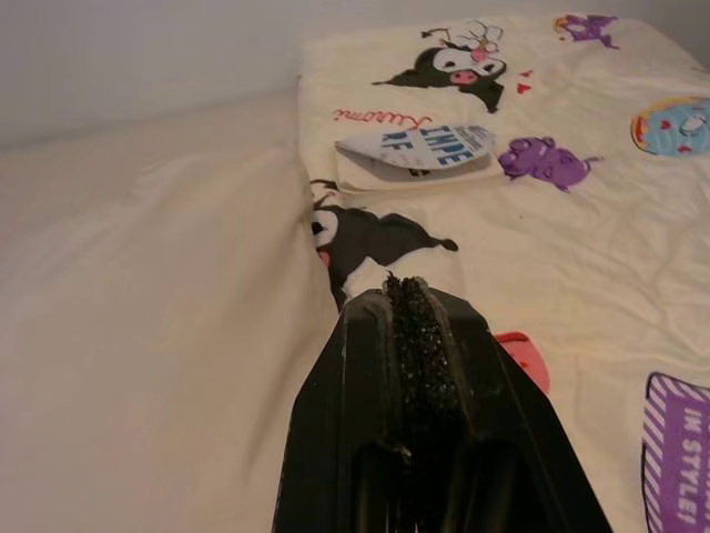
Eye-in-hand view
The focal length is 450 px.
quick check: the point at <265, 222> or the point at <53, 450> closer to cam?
point at <53, 450>

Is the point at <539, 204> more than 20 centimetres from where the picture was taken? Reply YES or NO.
YES

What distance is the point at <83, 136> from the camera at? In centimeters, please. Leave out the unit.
86.0

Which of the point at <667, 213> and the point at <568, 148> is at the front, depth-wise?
point at <667, 213>

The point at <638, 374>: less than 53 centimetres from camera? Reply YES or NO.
YES

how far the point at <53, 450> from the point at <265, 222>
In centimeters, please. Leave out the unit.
21.2

